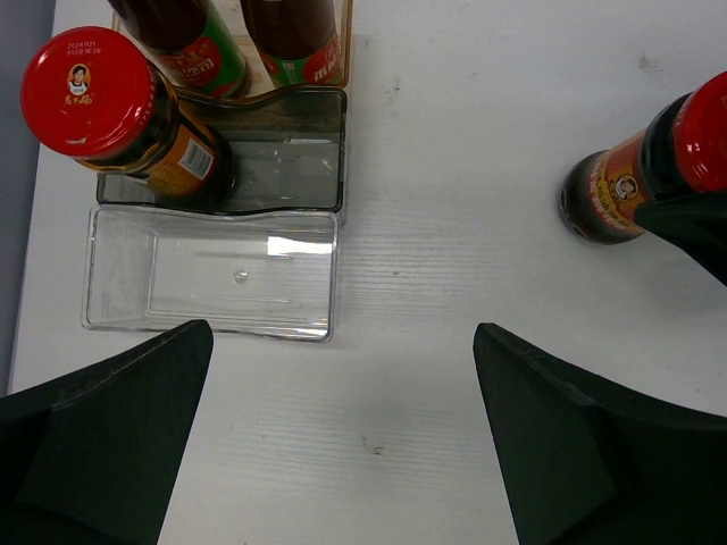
Prompt: I'd like to know the width of the spice jar at pixel [99, 105].
Response: 6 cm

Prompt: How far from the camera would you say the red-lidded jar at pixel [675, 159] is?
Response: 20 cm

Prompt: How far is the spice jar at pixel [99, 105] from where the picture was taken?
Response: 21 cm

